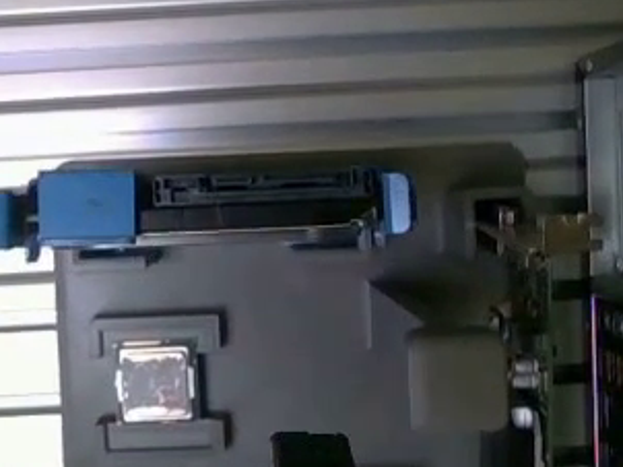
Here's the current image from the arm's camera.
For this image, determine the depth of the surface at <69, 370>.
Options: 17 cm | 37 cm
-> 37 cm
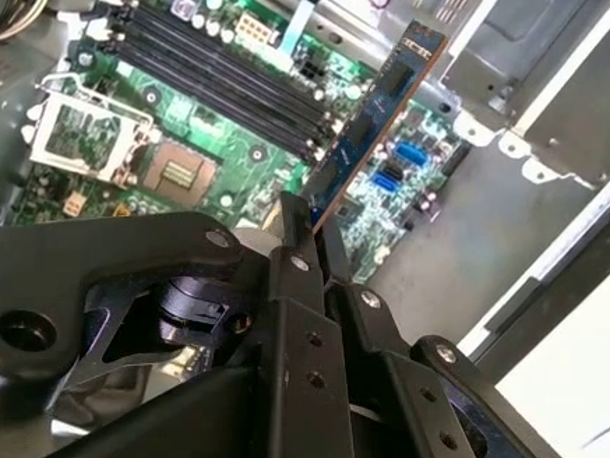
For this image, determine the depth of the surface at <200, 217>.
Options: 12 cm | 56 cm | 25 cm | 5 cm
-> 12 cm
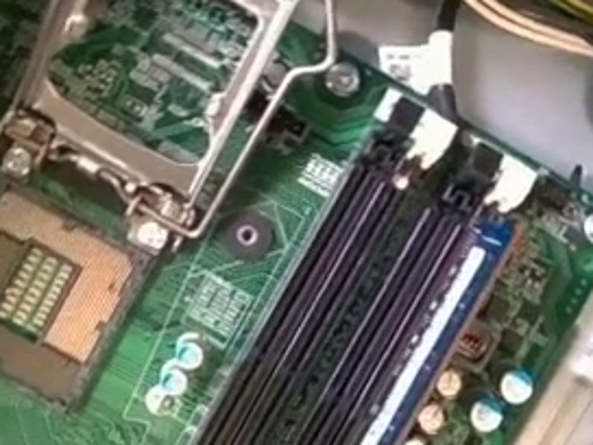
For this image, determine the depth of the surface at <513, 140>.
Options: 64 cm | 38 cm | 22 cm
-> 22 cm
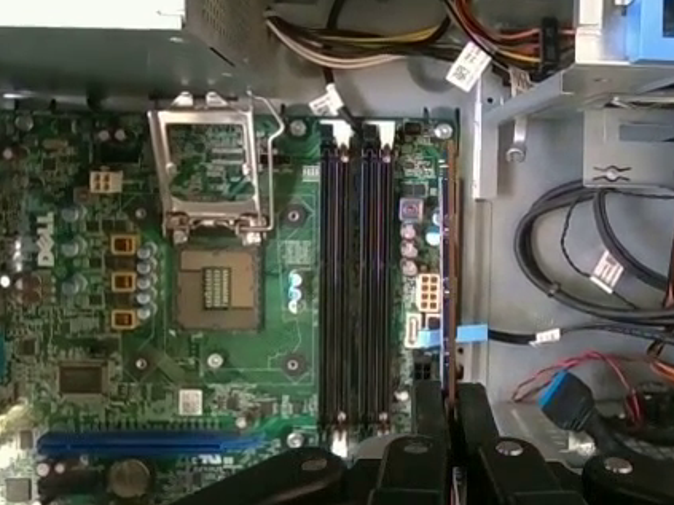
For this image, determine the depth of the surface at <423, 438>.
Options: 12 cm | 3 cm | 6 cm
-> 12 cm
